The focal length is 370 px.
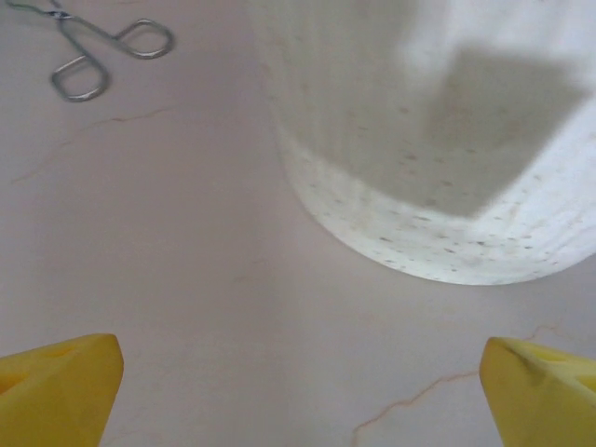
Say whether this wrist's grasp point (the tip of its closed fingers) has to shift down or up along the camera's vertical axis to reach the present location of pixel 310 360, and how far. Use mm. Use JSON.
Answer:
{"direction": "down", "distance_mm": 31}

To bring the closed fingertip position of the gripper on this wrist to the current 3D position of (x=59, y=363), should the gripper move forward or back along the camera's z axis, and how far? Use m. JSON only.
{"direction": "back", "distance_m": 0.020}

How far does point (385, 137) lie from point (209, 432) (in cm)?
14.2

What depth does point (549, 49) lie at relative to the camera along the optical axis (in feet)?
0.239

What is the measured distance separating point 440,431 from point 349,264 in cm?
8.6

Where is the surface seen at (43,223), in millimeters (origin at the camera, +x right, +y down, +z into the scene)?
(-154, 0, 221)

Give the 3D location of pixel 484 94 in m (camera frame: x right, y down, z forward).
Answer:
(0.046, -0.031, 0.088)

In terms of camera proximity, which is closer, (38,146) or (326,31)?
(326,31)

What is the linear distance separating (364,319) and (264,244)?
0.067 m

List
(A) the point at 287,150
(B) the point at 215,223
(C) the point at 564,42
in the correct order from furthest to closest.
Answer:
(B) the point at 215,223 → (A) the point at 287,150 → (C) the point at 564,42

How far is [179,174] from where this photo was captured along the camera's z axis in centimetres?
23.6

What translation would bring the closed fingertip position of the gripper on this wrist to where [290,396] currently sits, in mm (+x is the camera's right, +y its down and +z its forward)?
(-4, 44, 70)

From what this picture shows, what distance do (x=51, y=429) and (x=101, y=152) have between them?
21.8 centimetres

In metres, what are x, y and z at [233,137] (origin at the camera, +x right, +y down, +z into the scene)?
(-0.043, -0.059, 0.251)

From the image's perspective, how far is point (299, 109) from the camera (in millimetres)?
147

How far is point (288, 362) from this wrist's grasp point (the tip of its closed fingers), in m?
0.084

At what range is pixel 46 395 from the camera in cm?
6.9

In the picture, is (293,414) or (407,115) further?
(293,414)

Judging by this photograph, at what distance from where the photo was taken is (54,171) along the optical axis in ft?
0.797

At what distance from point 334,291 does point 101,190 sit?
0.526ft

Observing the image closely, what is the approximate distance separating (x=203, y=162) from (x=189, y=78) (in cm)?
9.1

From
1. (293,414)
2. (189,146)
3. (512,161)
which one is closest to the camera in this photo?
(512,161)

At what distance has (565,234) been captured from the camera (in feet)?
0.435

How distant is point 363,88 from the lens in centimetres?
11.1

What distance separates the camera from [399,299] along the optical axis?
18.5cm

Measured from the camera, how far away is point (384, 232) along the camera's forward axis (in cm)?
16.6

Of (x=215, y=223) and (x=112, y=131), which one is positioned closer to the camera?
(x=215, y=223)
